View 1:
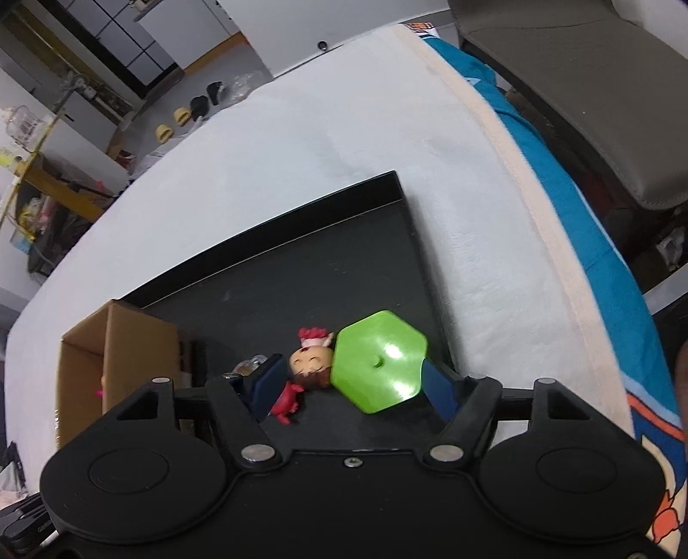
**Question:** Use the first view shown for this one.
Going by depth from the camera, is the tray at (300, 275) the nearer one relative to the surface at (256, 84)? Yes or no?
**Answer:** Yes.

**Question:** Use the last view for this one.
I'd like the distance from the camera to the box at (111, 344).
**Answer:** Roughly 0.197 m.

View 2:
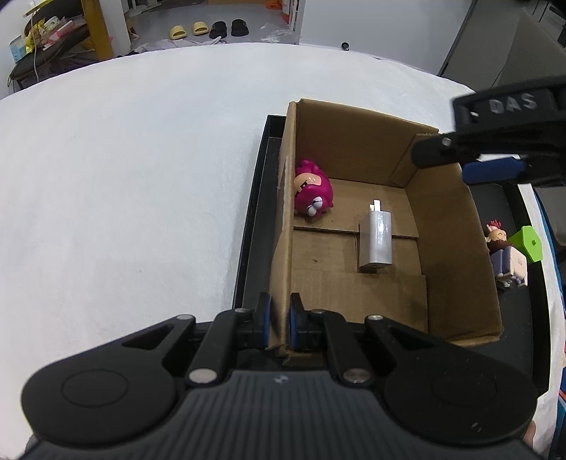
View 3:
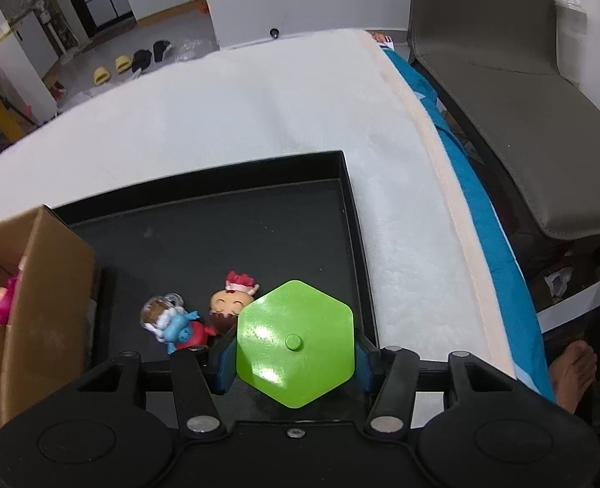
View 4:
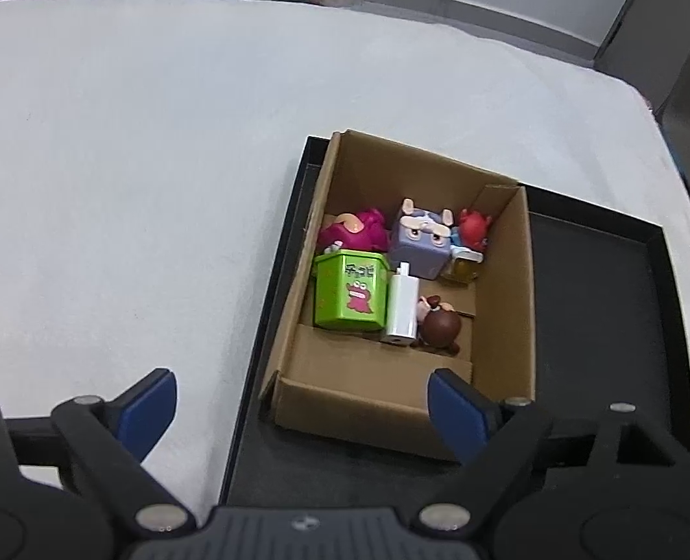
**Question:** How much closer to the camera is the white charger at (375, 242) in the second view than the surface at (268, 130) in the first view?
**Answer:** 0.169 m.

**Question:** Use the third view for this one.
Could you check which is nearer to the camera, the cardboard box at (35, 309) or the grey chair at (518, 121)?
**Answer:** The cardboard box.

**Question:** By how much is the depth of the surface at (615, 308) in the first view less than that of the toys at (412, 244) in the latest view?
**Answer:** 0.211 m.

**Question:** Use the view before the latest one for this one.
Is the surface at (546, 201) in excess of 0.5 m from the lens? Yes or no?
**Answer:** No.

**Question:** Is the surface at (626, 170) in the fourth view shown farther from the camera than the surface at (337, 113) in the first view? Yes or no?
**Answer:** Yes.

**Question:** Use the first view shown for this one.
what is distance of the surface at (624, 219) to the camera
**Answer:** Roughly 0.230 m.

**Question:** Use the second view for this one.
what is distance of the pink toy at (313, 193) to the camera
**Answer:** Roughly 0.226 m.

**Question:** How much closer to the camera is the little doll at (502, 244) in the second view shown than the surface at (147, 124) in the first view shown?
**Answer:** 1.647 m.

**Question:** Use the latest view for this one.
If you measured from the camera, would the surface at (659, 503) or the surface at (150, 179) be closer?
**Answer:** The surface at (659, 503).

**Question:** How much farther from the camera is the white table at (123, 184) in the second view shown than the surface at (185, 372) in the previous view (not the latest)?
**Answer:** 0.201 m.

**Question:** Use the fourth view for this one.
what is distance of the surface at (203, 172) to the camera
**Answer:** Roughly 0.439 m.

